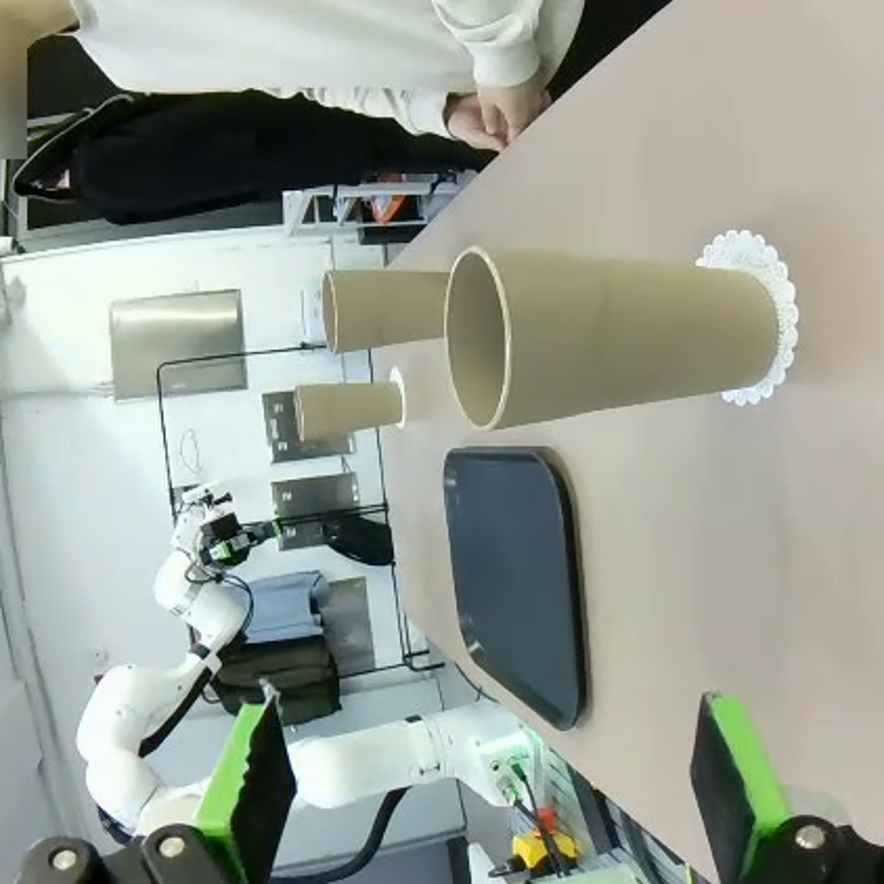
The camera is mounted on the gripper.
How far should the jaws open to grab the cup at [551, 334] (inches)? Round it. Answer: 3 in
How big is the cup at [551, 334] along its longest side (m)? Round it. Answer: 0.17 m
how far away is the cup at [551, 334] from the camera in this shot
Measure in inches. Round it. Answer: 12 in
